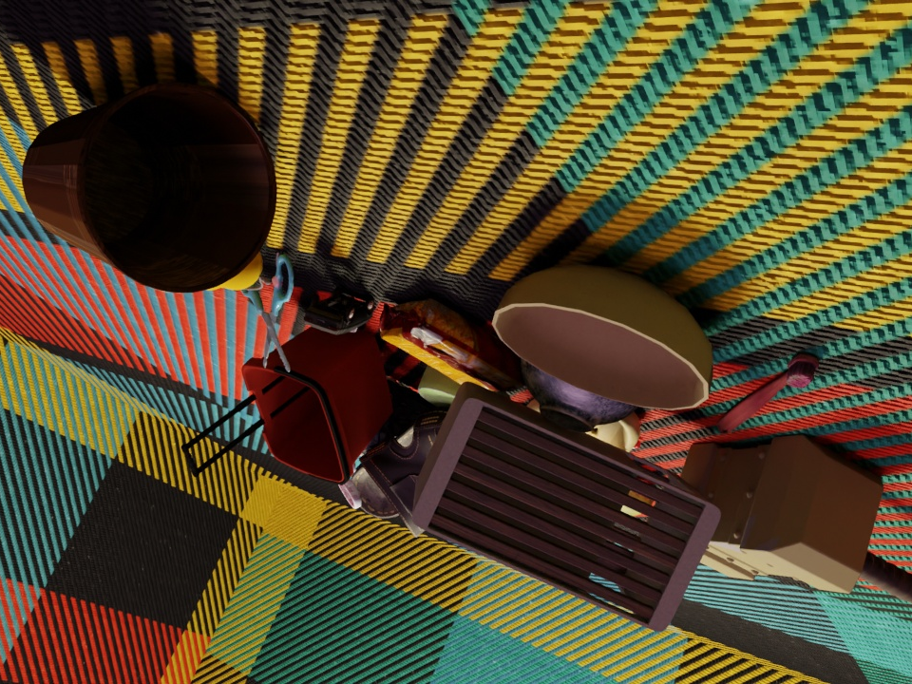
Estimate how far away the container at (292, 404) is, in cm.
92.3
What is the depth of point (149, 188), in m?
0.549
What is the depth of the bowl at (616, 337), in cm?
59.4
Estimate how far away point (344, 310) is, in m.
0.789
